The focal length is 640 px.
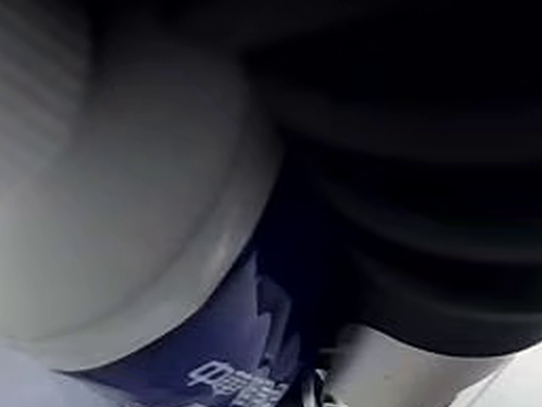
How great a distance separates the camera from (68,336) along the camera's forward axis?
0.08m

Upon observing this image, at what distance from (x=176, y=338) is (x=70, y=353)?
0.01m

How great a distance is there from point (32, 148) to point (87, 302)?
0.02m

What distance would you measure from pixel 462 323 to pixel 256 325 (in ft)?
0.08

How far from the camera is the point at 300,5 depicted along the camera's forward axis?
0.193 ft

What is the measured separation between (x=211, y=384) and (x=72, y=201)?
0.125ft

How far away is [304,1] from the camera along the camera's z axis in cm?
5.8

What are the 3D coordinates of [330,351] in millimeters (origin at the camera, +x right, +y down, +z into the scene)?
(9, 23, 101)

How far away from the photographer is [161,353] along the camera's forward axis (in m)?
0.08

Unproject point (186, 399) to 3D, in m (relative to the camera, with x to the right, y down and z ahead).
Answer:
(-0.012, 0.029, 0.093)

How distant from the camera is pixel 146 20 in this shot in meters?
0.07

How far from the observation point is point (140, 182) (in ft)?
0.23

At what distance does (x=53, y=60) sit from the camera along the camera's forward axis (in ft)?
0.21

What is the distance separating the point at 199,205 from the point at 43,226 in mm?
18

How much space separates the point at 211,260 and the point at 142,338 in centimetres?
1.3

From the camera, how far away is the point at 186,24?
64mm

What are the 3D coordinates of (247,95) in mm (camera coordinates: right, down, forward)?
(-3, -11, 69)

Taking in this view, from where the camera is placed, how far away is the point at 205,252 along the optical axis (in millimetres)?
76
